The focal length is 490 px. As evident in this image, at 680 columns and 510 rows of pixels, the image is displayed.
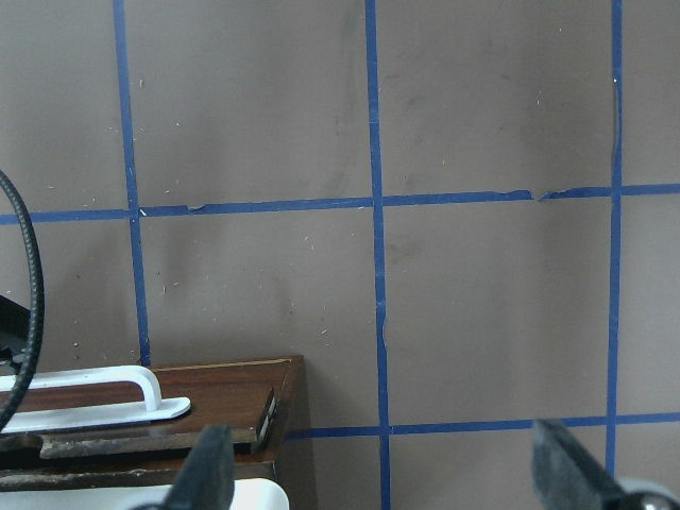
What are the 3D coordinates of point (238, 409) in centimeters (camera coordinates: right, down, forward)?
(-7.9, 11.8, 38.0)

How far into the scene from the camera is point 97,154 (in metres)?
0.490

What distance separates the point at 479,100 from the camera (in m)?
0.485

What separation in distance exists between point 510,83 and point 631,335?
0.942 ft

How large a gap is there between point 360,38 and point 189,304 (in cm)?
31.4

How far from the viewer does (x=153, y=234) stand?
49.9cm

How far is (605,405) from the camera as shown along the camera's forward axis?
519mm

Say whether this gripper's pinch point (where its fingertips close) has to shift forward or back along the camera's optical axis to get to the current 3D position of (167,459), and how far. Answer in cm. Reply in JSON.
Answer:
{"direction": "forward", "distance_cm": 16.1}

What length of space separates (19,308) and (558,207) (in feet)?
1.548

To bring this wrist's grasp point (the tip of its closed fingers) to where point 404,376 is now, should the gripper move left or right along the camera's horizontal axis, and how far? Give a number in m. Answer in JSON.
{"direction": "right", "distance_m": 0.053}

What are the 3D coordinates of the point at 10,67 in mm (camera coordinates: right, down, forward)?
(-325, -186, 481)

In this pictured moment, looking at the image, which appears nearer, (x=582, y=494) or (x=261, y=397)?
(x=582, y=494)

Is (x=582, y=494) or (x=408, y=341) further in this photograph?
(x=408, y=341)

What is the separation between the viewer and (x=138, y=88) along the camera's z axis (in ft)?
1.585

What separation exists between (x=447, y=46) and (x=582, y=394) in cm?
38.2

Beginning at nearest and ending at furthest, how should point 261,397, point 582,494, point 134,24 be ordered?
point 582,494
point 261,397
point 134,24

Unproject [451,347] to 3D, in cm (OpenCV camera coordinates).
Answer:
(11.3, 9.4, 51.2)

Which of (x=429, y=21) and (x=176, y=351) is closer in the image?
(x=429, y=21)

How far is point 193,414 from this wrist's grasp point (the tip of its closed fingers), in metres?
0.253

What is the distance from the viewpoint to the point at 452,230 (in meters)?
0.499

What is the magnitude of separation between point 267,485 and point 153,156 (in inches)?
13.33

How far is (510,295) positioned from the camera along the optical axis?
506 mm

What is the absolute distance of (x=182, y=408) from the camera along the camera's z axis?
0.373m

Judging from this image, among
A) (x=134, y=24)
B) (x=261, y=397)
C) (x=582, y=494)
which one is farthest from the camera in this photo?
(x=134, y=24)

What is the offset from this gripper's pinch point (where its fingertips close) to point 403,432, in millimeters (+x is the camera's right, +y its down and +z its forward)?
(53, 129, 361)

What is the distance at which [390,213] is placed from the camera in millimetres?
497

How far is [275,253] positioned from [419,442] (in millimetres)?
250
